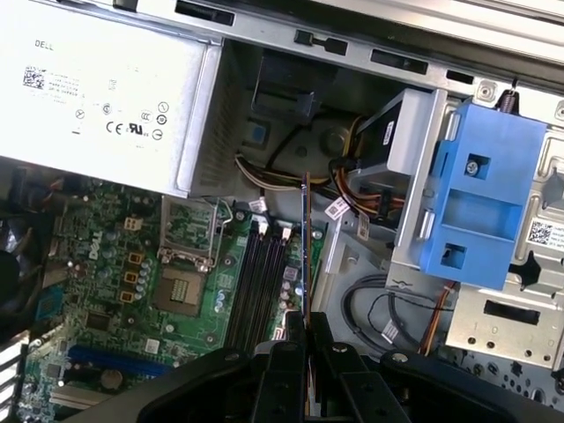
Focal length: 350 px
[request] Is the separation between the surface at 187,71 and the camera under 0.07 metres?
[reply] no
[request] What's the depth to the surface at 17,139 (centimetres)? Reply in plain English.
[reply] The surface at 17,139 has a depth from the camera of 17 centimetres.
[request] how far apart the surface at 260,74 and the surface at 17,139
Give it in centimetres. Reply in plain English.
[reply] Straight-line distance, the surface at 260,74 to the surface at 17,139: 12 centimetres.
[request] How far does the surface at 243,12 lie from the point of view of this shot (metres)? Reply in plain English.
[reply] The camera is separated from the surface at 243,12 by 0.16 metres.
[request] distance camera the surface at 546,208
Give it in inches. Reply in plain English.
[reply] Relative to the camera, the surface at 546,208 sits at a depth of 7 inches.
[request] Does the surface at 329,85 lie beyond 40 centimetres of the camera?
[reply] no
